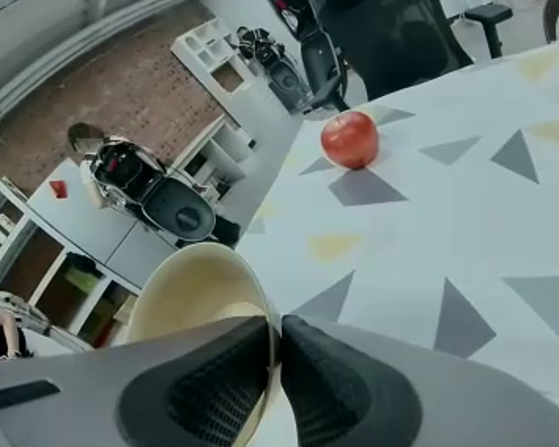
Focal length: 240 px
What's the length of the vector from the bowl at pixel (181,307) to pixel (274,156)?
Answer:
Roughly 2.71 m.
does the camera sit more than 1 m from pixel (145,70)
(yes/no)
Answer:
Yes.
